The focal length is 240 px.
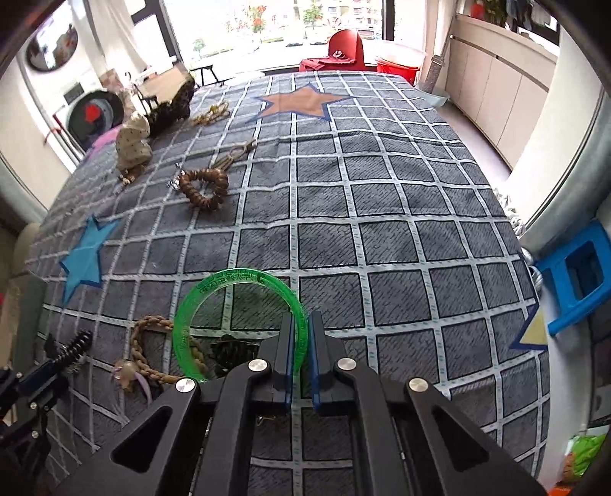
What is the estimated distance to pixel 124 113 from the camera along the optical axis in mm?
1160

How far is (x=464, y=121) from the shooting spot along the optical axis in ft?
3.868

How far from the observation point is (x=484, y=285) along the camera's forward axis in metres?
0.128

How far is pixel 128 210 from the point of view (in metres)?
0.206

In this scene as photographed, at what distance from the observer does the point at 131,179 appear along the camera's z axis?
23.5 cm

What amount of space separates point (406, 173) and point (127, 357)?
0.274 meters

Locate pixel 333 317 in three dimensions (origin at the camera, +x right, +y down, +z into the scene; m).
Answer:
(0.020, 0.033, 0.133)

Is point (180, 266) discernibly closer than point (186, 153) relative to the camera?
Yes

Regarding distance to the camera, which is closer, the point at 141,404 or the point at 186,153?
the point at 141,404

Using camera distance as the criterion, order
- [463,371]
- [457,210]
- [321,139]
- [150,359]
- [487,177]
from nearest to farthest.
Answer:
[463,371], [150,359], [457,210], [321,139], [487,177]

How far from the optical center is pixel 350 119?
0.235 metres

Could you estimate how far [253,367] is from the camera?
0.075 m

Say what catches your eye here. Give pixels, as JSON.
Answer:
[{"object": "translucent green bangle", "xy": [199, 301]}, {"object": "blue stool", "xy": [577, 275]}]

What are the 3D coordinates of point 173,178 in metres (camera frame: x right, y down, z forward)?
(-0.136, -0.089, 0.217)

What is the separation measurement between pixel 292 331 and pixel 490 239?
17.3cm

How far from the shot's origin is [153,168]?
23.8cm

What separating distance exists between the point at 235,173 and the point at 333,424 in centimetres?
21.2

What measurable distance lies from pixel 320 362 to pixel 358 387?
19 millimetres
